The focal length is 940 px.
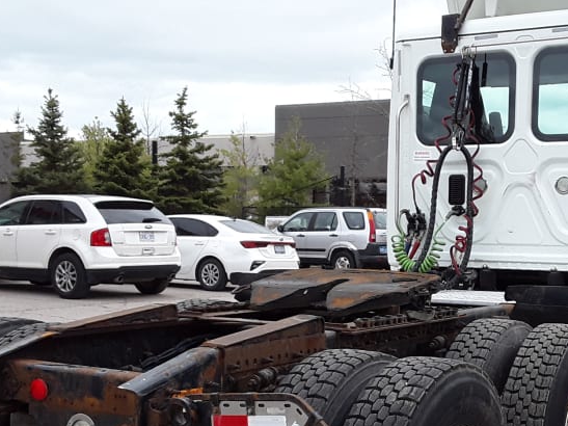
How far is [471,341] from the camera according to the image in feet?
14.4

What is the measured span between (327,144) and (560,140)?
4857 cm

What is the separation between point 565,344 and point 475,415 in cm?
117

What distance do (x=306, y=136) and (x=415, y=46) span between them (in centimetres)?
4918

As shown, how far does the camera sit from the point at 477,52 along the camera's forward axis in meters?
6.31

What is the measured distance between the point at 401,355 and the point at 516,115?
7.29 feet

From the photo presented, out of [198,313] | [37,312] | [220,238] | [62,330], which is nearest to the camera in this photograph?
[62,330]

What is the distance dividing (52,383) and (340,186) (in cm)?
3150

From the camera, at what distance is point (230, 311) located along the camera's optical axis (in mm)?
4859

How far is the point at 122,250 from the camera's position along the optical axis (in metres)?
15.7

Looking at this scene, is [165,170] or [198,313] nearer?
[198,313]

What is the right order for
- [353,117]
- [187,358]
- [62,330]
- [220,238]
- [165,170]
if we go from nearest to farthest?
[187,358], [62,330], [220,238], [165,170], [353,117]

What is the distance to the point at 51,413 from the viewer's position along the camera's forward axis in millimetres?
3294

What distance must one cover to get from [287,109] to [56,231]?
4213cm

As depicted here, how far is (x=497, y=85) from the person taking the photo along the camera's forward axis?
6242mm

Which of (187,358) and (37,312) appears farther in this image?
(37,312)

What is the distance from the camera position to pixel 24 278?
54.4 feet

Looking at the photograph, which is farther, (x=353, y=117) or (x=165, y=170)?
(x=353, y=117)

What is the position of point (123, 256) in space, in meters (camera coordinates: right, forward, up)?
(-2.58, 15.71, -0.71)

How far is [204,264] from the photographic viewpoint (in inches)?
740

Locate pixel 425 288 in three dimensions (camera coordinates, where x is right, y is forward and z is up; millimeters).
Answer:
(775, 5119, -412)

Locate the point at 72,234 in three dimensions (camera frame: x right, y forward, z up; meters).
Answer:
(-3.38, 15.73, -0.36)

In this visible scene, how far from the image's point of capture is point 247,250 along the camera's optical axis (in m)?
18.3
